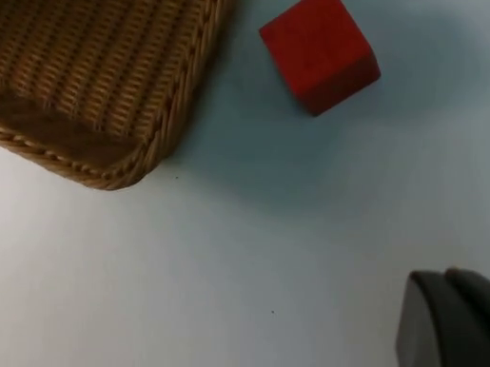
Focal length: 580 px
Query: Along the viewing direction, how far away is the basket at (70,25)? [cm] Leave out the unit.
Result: 44.8
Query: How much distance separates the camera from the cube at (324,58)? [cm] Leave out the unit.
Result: 32.0
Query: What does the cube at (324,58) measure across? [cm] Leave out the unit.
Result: 4.8
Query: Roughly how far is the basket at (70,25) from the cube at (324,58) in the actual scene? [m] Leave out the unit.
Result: 0.221
